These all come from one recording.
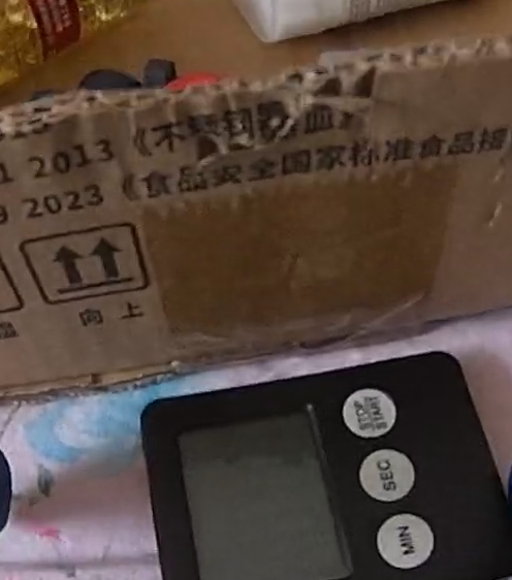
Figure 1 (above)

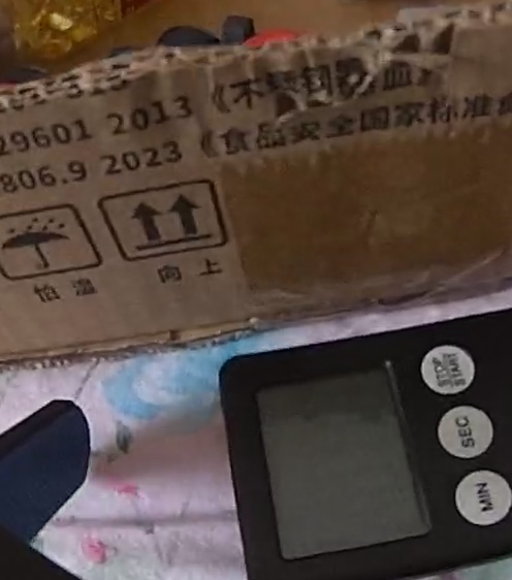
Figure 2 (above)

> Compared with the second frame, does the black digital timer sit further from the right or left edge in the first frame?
Right.
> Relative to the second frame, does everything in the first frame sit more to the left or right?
Left.
